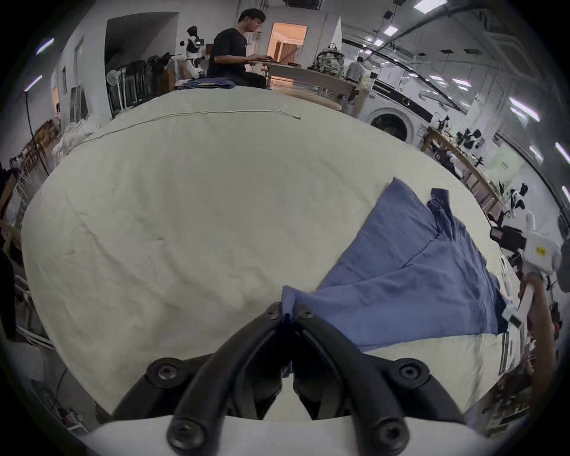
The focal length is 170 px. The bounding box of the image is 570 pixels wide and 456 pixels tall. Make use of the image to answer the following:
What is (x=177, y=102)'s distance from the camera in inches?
16.18

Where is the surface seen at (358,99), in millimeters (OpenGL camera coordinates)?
(610, 1080, -1054)

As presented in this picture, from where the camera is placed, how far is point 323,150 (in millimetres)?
352

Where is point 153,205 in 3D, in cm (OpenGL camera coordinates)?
(-17.8, 3.0, -18.2)

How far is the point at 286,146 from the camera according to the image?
0.324 metres

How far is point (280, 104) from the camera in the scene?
0.528 meters

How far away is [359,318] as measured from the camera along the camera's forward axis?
0.146 m

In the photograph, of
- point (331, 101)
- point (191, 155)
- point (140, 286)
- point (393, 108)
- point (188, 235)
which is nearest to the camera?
point (140, 286)

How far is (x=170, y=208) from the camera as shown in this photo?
0.613 ft

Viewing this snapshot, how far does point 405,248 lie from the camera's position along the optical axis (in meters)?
0.236

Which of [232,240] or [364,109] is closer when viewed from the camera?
[232,240]

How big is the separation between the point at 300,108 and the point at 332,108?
1019mm

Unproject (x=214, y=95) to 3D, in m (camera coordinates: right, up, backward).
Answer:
(-0.278, 0.519, -0.489)

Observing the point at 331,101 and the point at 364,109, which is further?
the point at 331,101

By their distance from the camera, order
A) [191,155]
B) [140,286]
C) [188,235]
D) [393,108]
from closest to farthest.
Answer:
[140,286]
[188,235]
[191,155]
[393,108]

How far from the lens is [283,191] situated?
0.245 metres

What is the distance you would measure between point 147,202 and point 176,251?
96 millimetres

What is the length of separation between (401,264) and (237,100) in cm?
67.2

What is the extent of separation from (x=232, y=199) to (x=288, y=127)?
0.971 ft

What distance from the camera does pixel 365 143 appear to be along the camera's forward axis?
46.5 cm

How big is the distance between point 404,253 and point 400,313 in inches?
4.37

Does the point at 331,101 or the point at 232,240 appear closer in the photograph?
the point at 232,240

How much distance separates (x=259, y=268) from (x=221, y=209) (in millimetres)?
91
